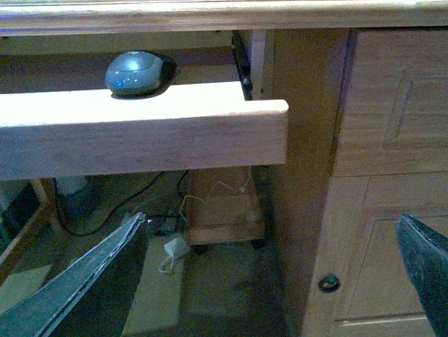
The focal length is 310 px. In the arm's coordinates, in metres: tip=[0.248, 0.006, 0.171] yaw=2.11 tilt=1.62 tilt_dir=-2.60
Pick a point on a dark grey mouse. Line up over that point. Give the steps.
Dark grey mouse: pixel (136, 74)
Where the gripper would land: (268, 284)
Gap right in the image ≈ -0.104 m
Gap up in the image ≈ 0.192 m
Image right, in the arm's axes = (cos(yaw), sin(yaw)) = (cos(2.11), sin(2.11)) = (-0.513, 0.858)
Image up, in the arm's axes = (-sin(yaw), cos(yaw)) = (-0.858, -0.513)
Move = gap right * image right + gap up * image up = -0.104 * (-0.513, 0.858) + 0.192 * (-0.858, -0.513) = (-0.111, -0.188) m
Target = tip + move = (0.248, 0.006) + (-0.111, -0.188) = (0.137, -0.182) m
Distance to move = sqrt((-0.111)^2 + (-0.188)^2) = 0.218 m
Lined up already (within 0.02 m)? 0.218 >= 0.02, so no
